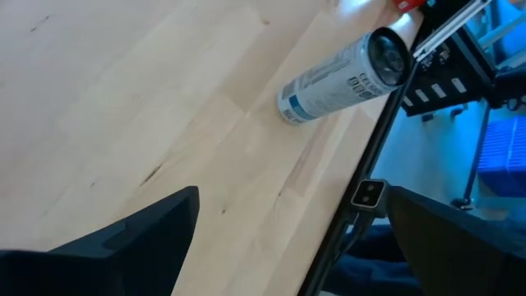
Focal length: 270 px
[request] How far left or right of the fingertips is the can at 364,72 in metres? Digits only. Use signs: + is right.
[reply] +0.074
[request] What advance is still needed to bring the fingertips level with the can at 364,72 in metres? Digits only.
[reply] 0.139
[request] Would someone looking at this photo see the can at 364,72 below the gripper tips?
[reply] no
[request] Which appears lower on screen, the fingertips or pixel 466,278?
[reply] pixel 466,278
